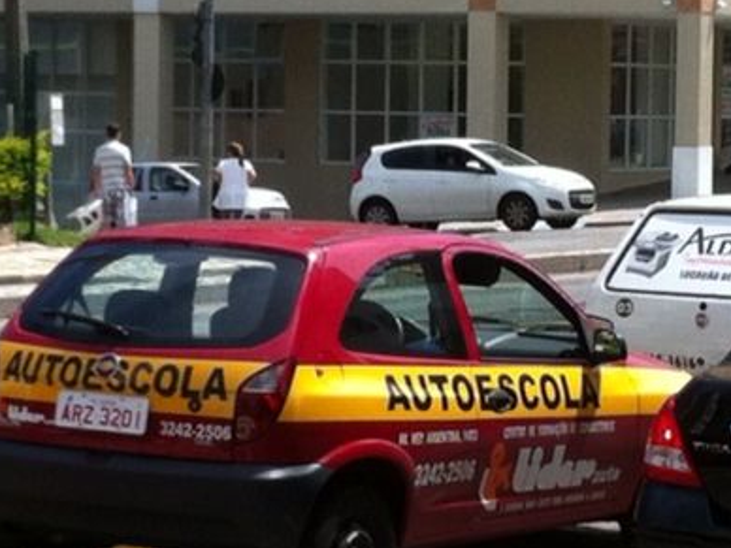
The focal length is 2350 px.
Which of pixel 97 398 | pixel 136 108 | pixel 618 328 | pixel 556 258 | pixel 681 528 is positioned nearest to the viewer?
pixel 681 528

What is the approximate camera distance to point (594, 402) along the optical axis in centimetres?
989

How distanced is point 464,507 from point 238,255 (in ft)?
4.42

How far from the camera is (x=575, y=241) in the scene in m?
35.4

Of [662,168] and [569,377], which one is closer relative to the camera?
[569,377]

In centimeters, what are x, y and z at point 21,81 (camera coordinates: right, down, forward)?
(-467, -261, 3186)

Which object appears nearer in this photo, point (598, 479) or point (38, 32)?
point (598, 479)

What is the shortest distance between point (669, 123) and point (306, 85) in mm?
8771

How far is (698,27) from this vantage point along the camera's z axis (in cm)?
4889

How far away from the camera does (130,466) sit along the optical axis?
855 centimetres

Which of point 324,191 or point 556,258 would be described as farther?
point 324,191

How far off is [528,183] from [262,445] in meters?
33.0

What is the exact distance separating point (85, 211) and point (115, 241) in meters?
24.1

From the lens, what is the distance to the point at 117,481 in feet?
28.0

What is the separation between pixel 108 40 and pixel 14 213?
28.4 meters

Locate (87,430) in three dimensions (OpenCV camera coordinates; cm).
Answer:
(-103, 58, 871)

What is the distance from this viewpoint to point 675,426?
745 cm

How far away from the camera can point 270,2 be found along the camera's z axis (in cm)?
5431

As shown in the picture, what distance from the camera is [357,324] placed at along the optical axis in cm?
892

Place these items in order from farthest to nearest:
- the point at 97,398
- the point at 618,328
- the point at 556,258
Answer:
the point at 556,258
the point at 618,328
the point at 97,398

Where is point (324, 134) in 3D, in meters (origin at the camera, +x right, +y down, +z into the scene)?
(-0.98, -3.36, 56.77)

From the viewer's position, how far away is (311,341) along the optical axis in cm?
867

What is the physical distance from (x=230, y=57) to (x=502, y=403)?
48713 millimetres
